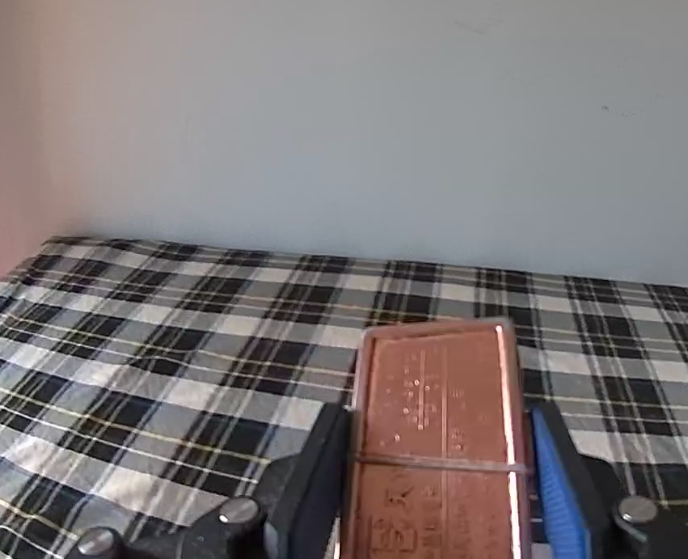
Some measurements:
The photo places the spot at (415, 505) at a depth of 0.10m.
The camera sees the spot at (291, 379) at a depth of 0.26m.
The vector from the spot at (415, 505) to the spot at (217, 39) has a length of 0.37m.
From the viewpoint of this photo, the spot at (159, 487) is 0.20m away.
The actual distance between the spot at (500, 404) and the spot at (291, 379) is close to 0.17m.
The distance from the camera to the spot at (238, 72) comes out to 0.36m.
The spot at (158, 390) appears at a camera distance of 0.26m.
